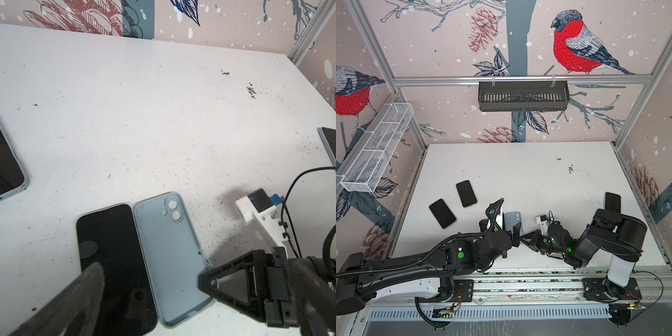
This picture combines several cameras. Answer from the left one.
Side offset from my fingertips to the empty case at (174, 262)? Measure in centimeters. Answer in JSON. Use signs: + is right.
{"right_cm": -2.5}
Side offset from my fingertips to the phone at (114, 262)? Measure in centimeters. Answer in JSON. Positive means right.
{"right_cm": -9.9}
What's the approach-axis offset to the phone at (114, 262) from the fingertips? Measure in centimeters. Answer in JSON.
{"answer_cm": 10.0}
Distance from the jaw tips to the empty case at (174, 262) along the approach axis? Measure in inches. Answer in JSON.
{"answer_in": 4.4}
